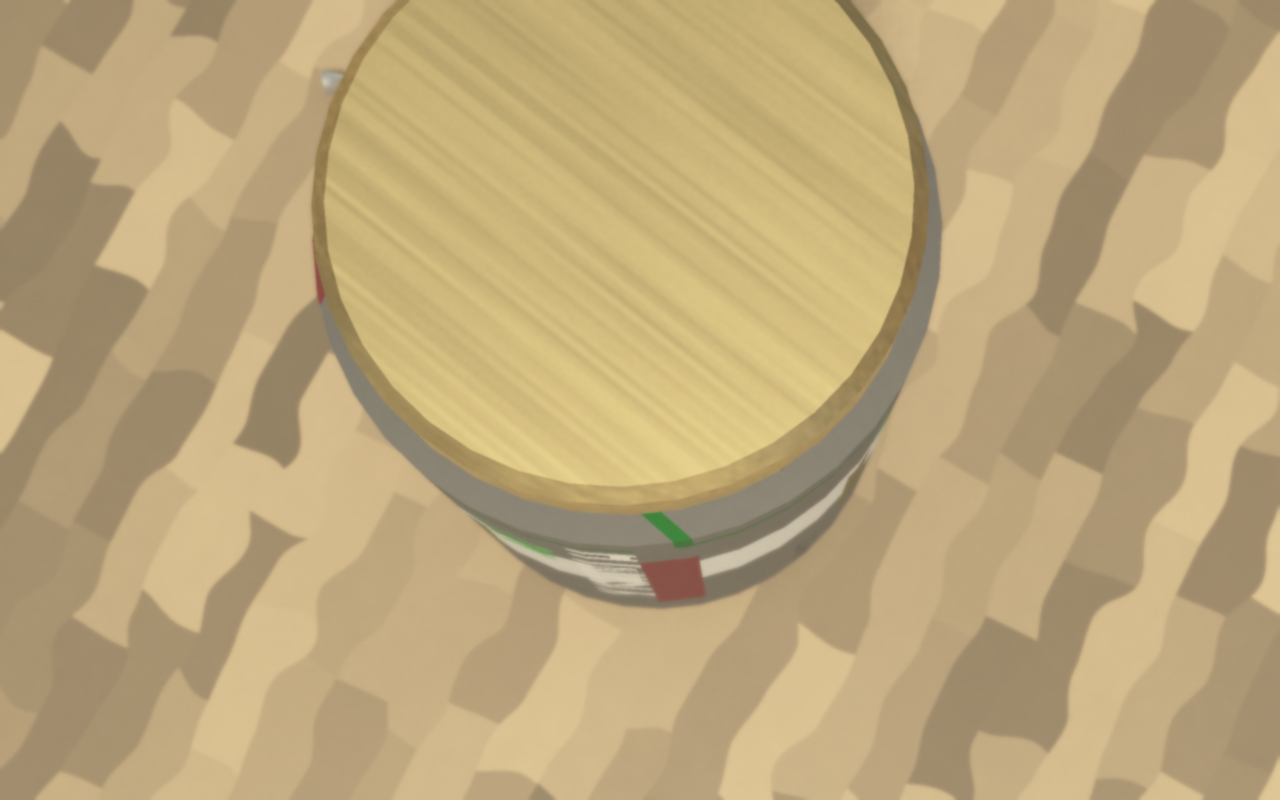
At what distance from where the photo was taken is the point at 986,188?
41.7cm

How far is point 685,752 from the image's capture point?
402 mm

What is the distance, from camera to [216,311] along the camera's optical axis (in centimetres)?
42.0

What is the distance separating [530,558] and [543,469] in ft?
0.29

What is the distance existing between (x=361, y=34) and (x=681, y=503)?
0.628ft

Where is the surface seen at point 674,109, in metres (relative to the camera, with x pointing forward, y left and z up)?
(0.266, -0.004, 0.035)

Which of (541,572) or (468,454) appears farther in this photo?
(541,572)

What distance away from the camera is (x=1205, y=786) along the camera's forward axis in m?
0.40

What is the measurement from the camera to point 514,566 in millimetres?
409

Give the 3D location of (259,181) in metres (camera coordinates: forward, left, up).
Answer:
(0.423, 0.074, 0.042)

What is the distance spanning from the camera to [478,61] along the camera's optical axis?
26.8 cm

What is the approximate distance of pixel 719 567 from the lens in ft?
1.09

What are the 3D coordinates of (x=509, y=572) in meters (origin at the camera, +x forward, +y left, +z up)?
(0.409, 0.024, -0.032)

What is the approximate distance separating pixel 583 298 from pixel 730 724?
0.16m

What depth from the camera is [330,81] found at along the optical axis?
1.385 ft

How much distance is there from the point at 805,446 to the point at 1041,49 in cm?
18.0

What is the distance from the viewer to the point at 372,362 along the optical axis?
0.26m

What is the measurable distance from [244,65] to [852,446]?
0.20 metres

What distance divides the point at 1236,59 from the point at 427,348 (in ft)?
0.71

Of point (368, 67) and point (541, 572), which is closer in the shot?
point (368, 67)
